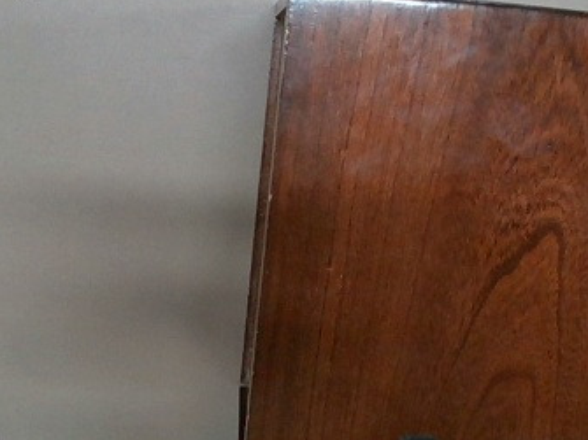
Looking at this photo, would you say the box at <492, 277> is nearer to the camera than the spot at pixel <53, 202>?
Yep.
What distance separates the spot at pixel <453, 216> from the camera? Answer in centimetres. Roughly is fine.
38 centimetres.
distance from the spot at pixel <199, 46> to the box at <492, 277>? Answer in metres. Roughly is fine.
0.30 metres.
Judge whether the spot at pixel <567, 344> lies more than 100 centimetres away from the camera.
Nope.
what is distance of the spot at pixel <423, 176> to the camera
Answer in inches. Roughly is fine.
15 inches.
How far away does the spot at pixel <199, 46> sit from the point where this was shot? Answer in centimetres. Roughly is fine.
55 centimetres.
